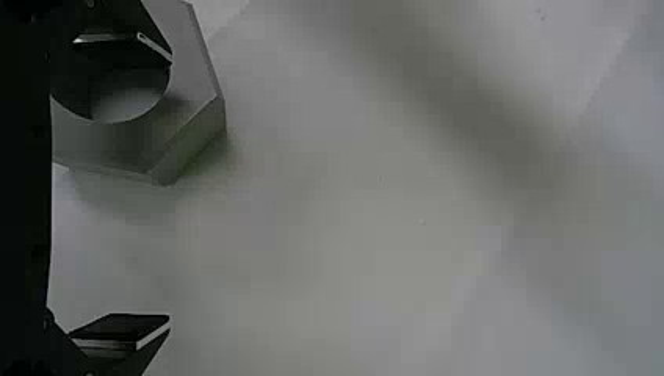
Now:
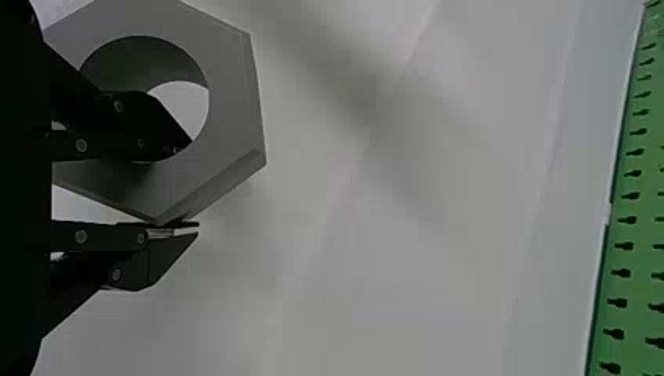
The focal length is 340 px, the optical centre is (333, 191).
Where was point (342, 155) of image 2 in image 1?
[481, 234]
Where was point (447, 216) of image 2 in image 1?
[624, 331]
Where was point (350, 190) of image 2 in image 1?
[487, 281]
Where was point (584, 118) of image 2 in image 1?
out of view
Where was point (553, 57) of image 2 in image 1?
out of view
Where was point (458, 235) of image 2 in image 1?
[640, 361]
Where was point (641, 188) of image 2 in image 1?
out of view
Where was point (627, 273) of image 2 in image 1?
out of view
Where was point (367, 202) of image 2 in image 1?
[509, 300]
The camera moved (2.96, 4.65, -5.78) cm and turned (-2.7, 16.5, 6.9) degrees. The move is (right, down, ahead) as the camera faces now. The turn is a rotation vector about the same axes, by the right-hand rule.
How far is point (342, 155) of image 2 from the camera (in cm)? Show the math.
Same point in image 1: (481, 234)
Lens distortion: small
Corrected for the turn = (481, 234) rotated by (2.7, -16.5, -6.9) degrees = (377, 204)
Parallax in y = 204 - 155 = 49 px
Pixels from centre = 204 - 191 = 13 px
Depth = (focal length * move down - pixels from centre * move ahead) / parallax = (340 * 4.65 - 13 * (-5.78)) / 49 = (1581 - (-75.14)) / 49 = 1656.14 / 49 = 33.8 cm
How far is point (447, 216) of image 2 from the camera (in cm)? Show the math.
Same point in image 1: (624, 331)
Lens distortion: small
Corrected for the turn = (624, 331) rotated by (2.7, -16.5, -6.9) degrees = (493, 267)
Parallax in y = 267 - 216 = 51 px
Pixels from centre = 267 - 191 = 76 px
Depth = (focal length * move down - pixels from centre * move ahead) / parallax = (340 * 4.65 - 76 * (-5.78)) / 51 = (1581 - (-439.28)) / 51 = 2020.28 / 51 = 39.6 cm
